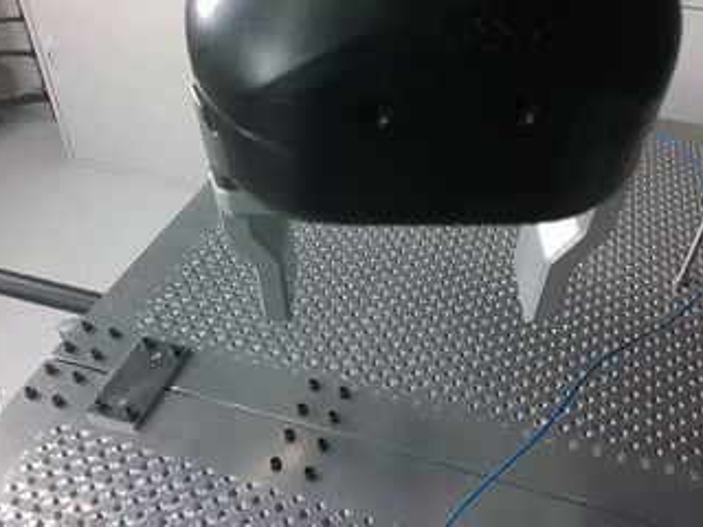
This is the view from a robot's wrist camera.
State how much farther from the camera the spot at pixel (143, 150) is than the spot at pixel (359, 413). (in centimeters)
~146.7 cm.
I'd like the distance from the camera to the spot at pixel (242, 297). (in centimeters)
~71.7 cm.
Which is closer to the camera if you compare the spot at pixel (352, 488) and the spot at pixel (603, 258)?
The spot at pixel (352, 488).
